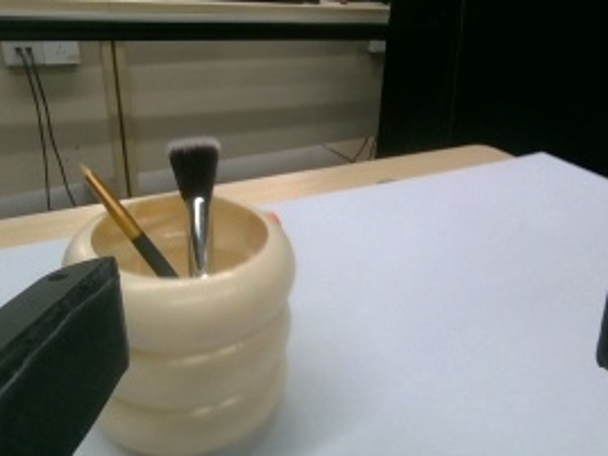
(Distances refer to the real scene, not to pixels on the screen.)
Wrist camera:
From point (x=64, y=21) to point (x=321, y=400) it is 934 millimeters.
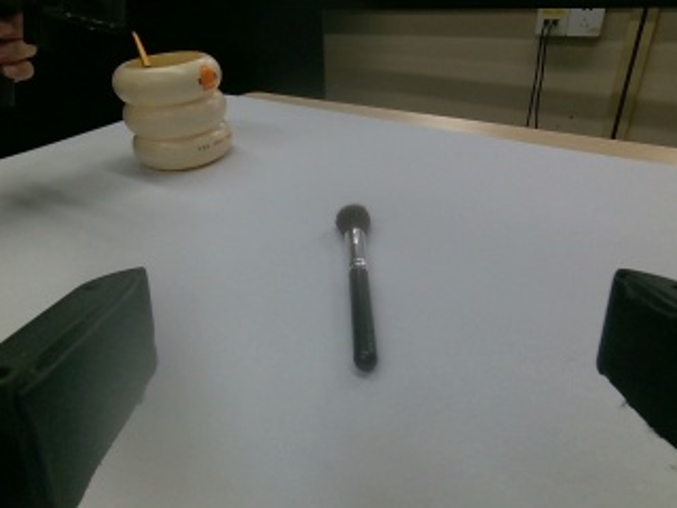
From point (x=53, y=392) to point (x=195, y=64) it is 420 millimeters.
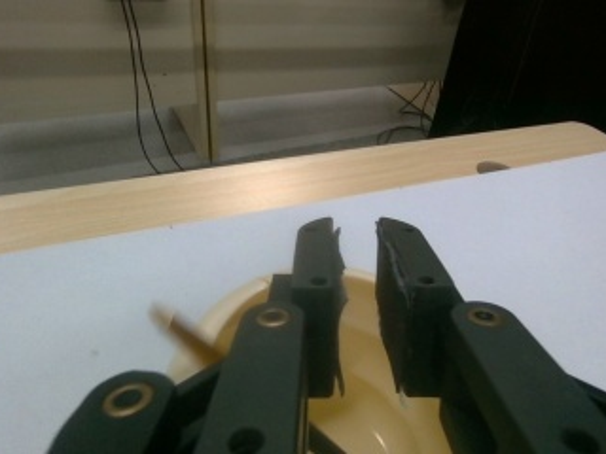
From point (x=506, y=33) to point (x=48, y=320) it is 1421 millimeters.
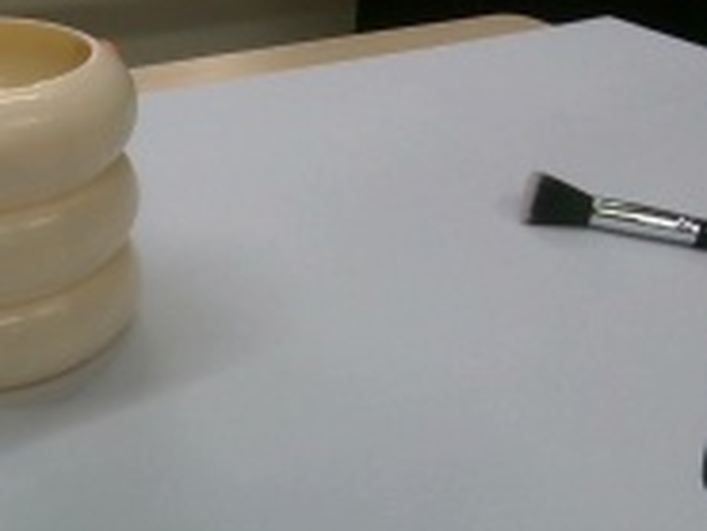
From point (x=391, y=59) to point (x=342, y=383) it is 362 millimeters.
